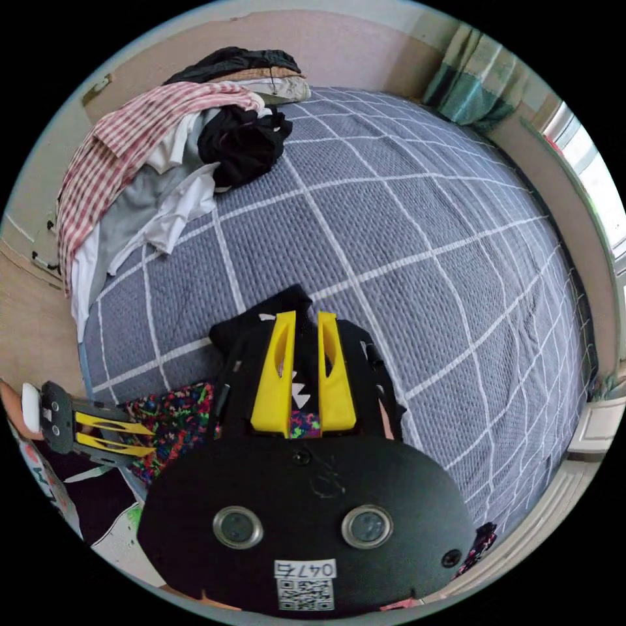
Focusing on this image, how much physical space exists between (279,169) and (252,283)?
21.4 cm

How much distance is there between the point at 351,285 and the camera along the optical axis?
8.82 inches

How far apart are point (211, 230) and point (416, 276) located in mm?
303

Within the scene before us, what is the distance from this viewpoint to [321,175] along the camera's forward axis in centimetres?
25.2

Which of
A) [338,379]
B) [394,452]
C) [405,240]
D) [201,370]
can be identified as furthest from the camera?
[405,240]

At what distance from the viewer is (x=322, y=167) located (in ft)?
0.841

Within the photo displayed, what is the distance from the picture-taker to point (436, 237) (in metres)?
0.245

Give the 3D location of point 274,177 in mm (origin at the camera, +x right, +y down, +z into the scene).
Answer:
(-67, -229, 246)

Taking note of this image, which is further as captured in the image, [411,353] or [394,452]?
[411,353]

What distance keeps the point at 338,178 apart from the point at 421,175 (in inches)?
7.73

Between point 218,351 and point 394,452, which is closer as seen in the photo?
point 394,452

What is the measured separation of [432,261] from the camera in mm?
238

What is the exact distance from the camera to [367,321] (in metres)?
0.218

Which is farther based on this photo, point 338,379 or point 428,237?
point 428,237

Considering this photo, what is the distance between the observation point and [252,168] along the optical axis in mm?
205

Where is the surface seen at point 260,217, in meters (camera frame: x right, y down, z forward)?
(-0.079, -0.141, 0.233)

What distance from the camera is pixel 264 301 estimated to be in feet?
0.699

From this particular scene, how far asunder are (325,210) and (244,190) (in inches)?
5.36

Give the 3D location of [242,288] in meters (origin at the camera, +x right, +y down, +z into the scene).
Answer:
(-0.091, -0.034, 0.216)

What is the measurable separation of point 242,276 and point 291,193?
0.149 meters

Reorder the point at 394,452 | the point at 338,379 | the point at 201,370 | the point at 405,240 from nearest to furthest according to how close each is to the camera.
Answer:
the point at 394,452
the point at 338,379
the point at 201,370
the point at 405,240

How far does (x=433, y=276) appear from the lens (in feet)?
0.768

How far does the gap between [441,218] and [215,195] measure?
400 mm
